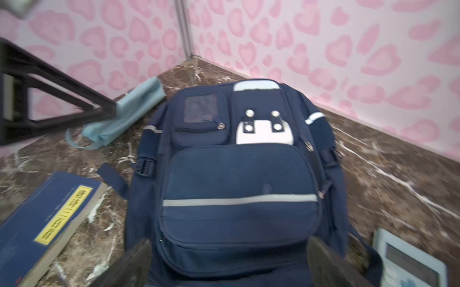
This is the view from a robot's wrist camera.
the calculator horizontal side vs hand: right
the navy student bag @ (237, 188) horizontal side vs hand: right
the blue book horizontal side vs hand: left
the navy student bag forward distance from tips along the approach axis (cm): 13.2
